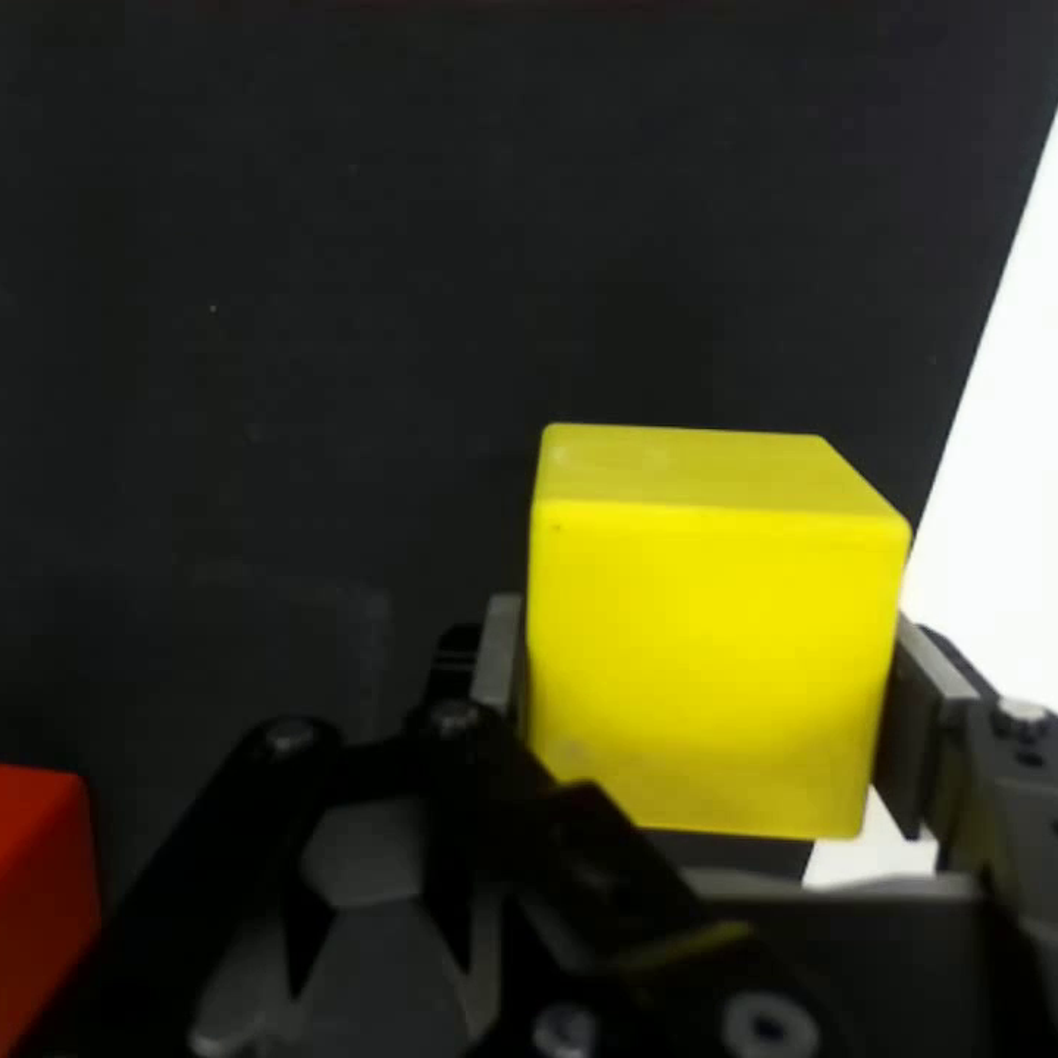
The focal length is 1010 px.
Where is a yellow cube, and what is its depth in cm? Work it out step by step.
Position in the image: (719, 541)
Edge pixels: (527, 617), (892, 643)
Size in pixels = √((892 − 527)² + (643 − 617)²) = 366 px
Physical size ≈ 5.2 cm
Depth = focal length × physical size / size in pixels = 1010 × 5.2 / 366 = 14.3 cm
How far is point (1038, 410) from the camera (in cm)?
19.3
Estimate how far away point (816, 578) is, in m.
0.14
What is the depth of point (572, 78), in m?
0.18
